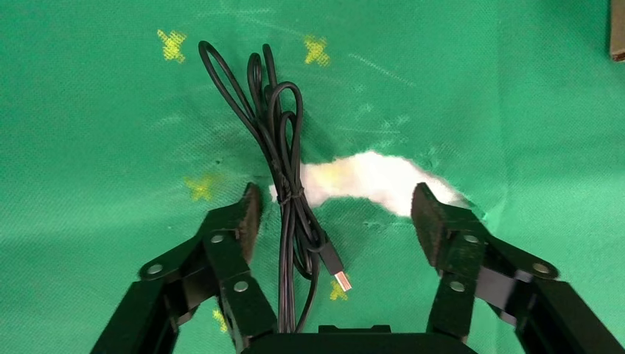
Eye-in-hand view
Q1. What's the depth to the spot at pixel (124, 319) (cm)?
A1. 7.9 cm

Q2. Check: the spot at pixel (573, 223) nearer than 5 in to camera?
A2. no

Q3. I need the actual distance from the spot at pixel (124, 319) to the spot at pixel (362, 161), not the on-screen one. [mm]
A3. 122 mm

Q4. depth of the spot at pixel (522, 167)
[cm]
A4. 17.6 cm

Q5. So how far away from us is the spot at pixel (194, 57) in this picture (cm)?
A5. 15.2 cm

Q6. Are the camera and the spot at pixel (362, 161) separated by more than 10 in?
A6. no

